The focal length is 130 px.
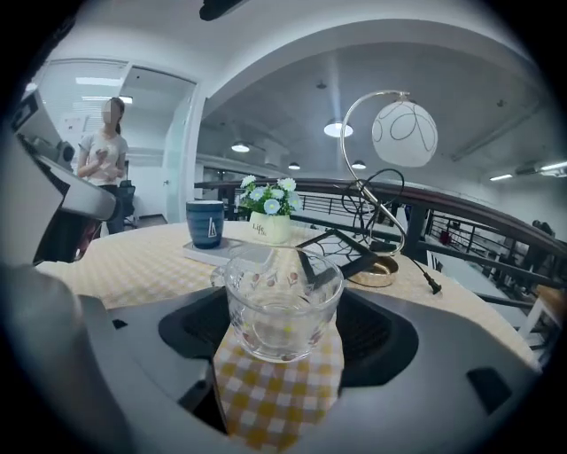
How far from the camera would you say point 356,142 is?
354.8cm

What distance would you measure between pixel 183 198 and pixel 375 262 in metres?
1.828

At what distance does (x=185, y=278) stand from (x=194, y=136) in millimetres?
1832

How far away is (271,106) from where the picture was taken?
2596 millimetres

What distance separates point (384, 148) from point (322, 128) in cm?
408.1

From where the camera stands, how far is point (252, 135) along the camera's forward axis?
12.961ft

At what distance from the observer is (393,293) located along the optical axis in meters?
0.173

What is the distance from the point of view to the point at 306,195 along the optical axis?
20.379 ft

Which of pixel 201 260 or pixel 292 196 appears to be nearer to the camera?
pixel 201 260

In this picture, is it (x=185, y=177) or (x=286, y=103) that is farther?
(x=286, y=103)

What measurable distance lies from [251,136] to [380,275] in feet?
16.463

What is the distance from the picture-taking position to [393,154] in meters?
0.184

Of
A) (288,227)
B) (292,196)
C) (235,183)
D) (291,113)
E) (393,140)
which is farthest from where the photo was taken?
(291,113)

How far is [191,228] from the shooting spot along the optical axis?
0.732ft

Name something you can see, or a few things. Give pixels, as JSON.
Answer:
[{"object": "glass cup", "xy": [283, 306]}]

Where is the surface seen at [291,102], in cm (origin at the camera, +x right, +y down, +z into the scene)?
(16.0, -276.0, 239.1)

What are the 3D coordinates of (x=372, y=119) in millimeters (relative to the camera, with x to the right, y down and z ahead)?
(2126, -2538, 2362)

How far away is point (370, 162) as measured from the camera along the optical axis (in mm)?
4160
